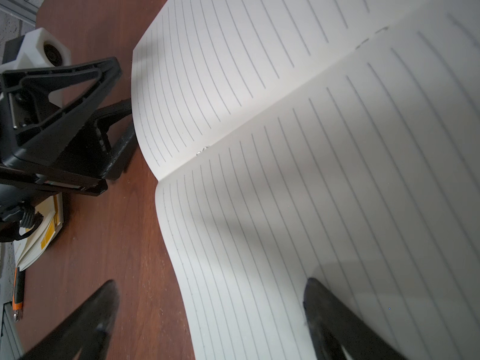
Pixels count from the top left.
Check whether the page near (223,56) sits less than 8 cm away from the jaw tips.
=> No.
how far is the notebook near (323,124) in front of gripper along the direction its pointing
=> 1.2 in.
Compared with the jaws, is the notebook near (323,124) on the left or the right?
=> Right.
